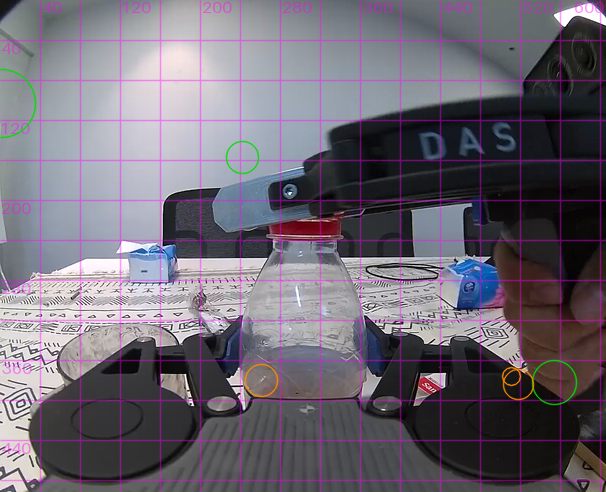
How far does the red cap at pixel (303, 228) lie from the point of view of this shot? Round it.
The depth is 10 cm.
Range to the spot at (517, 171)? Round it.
Roughly 4 cm from the viewpoint.
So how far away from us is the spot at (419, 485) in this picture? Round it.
The camera is 4 cm from the spot at (419, 485).
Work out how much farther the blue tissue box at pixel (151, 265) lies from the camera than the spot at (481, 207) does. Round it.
Estimated 48 cm.
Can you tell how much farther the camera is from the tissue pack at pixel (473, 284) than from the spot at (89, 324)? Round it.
By about 13 cm.
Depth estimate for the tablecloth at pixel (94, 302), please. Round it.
Estimated at 42 cm.
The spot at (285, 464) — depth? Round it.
Its depth is about 4 cm.
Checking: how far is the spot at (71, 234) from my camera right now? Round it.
It's roughly 139 cm from the lens.
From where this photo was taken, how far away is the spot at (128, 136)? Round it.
The spot at (128, 136) sits about 142 cm away.
